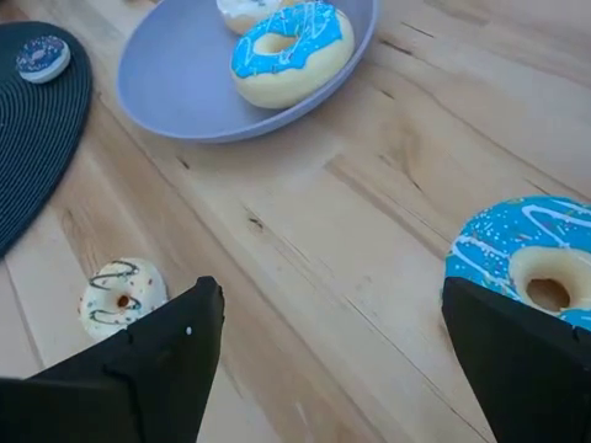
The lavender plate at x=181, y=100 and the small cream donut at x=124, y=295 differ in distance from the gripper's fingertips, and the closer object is the small cream donut.
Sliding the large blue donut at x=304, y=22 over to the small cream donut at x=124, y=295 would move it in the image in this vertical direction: down.
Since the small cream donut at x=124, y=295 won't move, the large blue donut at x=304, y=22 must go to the left in the image to meet it.
